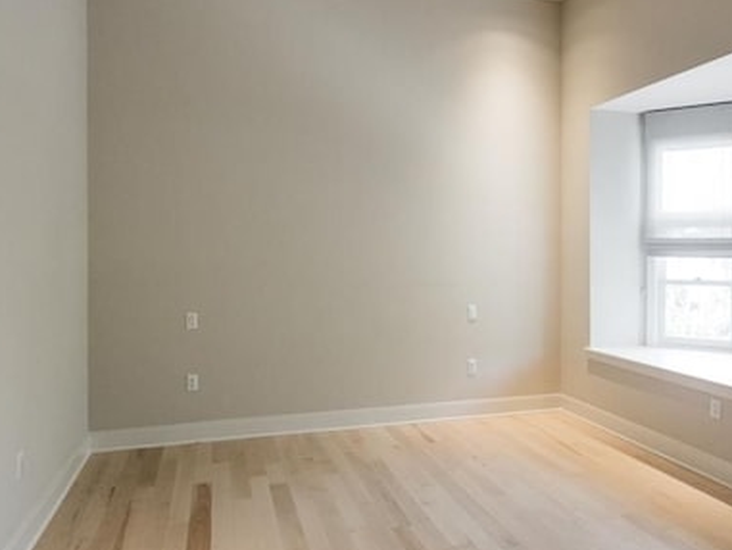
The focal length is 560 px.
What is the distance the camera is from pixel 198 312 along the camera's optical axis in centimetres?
400

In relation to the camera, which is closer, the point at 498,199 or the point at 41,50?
the point at 41,50

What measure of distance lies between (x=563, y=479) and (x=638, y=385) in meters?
1.01

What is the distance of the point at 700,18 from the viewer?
10.4ft

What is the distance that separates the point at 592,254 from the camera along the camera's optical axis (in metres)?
4.26

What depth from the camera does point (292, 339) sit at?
4.15m

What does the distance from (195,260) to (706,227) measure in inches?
147

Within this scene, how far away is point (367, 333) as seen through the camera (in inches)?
169

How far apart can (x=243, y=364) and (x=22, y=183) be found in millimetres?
1930

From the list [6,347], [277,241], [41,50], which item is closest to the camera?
[6,347]

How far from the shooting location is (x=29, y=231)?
8.85 ft

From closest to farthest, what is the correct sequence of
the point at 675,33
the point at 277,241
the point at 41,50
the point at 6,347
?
1. the point at 6,347
2. the point at 41,50
3. the point at 675,33
4. the point at 277,241

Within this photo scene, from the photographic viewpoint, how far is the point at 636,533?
8.43ft

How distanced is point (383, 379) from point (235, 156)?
1964 mm

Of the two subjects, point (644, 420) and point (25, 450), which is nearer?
point (25, 450)

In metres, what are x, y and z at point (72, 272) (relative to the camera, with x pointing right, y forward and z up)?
(-1.73, 3.47, 0.02)

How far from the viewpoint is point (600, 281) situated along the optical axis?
427 cm

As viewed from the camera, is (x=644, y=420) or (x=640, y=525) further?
(x=644, y=420)

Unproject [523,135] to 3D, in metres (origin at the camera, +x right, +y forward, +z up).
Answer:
(1.31, 4.53, 1.15)

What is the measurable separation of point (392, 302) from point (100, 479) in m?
2.19

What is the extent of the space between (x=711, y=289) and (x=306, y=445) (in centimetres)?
320

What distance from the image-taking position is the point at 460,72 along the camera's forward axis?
4.39m

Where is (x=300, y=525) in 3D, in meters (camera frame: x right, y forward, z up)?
(-0.30, 2.75, -1.20)
